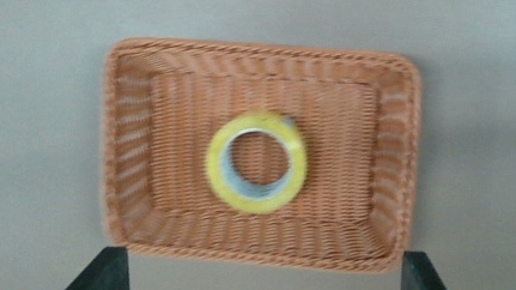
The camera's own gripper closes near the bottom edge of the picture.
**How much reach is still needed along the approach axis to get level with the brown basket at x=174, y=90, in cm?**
40.4 centimetres

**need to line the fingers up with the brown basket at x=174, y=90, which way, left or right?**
left

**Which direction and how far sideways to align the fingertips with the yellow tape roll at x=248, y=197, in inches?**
1.8 inches to the left

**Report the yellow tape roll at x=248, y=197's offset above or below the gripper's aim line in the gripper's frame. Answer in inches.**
3.1 inches down

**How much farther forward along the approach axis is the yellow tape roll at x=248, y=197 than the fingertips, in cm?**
36.1 centimetres

